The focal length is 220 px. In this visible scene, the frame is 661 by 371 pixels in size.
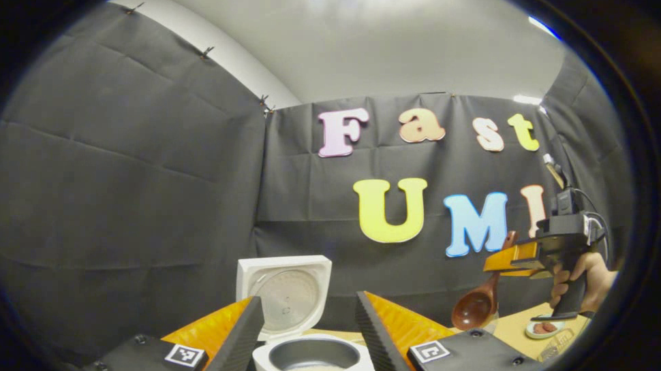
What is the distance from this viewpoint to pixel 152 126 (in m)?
0.589

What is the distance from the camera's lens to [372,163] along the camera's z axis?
1099mm

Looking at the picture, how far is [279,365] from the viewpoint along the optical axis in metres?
0.355

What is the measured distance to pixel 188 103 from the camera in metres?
0.773

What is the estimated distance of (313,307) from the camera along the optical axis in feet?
1.764

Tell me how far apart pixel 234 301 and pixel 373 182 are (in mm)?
977

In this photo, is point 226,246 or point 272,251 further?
point 272,251

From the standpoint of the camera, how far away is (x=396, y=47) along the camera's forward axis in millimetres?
1971

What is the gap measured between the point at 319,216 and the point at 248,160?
1.845ft

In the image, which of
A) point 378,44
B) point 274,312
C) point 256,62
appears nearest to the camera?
point 274,312

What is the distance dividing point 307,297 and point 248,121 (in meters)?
1.171

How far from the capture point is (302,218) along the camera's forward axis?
1070mm

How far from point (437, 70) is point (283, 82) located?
2119 millimetres

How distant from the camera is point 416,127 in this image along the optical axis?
111.9cm

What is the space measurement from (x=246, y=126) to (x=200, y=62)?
0.545 m

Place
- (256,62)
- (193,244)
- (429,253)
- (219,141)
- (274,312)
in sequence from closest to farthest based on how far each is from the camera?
1. (274,312)
2. (193,244)
3. (429,253)
4. (219,141)
5. (256,62)

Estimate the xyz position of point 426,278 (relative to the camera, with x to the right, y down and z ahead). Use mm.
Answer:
(448, 459, 836)

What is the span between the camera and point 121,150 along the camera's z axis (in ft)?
1.506

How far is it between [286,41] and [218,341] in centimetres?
282.3

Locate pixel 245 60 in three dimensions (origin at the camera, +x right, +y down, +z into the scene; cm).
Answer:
(-93.1, -171.0, 204.5)

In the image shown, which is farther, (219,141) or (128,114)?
(219,141)

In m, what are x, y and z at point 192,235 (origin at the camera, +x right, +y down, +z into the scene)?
(-0.568, 0.232, 0.747)

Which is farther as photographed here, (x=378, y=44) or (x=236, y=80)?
(x=378, y=44)
